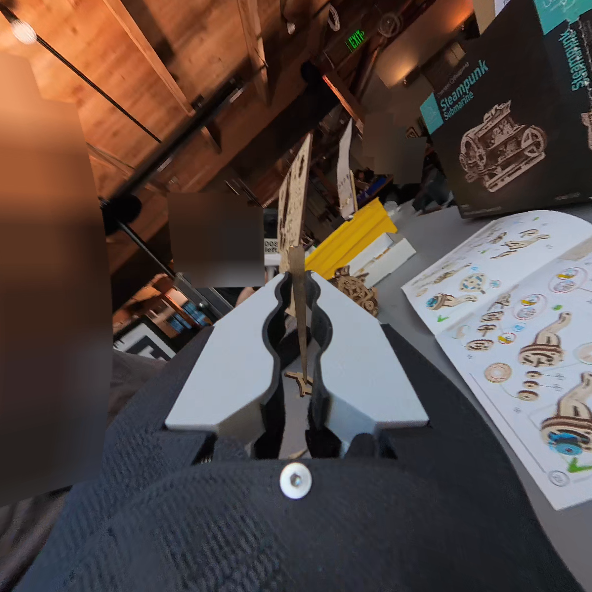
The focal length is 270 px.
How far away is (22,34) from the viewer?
73.14 inches

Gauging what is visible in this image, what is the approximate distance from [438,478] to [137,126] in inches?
183.26

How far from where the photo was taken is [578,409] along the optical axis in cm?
12.3

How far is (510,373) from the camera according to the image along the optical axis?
0.158 meters

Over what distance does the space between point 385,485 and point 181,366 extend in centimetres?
6.0

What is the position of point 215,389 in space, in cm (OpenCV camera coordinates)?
(-2.2, 2.5, 7.2)

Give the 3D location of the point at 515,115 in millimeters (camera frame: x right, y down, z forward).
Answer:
(203, -166, 243)

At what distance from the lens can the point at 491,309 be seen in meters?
0.207

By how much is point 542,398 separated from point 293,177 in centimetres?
29.4

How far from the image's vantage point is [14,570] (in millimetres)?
217

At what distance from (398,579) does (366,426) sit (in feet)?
0.088

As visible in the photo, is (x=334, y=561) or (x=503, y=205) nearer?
(x=334, y=561)

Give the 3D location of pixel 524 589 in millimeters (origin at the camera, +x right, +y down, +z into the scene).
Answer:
(33, 42, 38)

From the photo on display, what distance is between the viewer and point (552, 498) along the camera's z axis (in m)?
0.107

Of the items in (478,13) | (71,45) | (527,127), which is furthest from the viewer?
(71,45)

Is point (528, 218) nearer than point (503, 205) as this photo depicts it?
Yes

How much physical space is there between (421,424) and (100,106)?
416.8 centimetres

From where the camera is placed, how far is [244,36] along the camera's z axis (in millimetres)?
3584

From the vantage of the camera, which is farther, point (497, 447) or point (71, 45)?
point (71, 45)

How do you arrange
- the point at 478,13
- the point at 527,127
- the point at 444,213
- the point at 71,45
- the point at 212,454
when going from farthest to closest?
the point at 71,45, the point at 444,213, the point at 478,13, the point at 527,127, the point at 212,454

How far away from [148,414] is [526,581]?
3.02 inches

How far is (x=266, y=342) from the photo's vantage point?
0.088m

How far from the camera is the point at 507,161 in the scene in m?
0.274
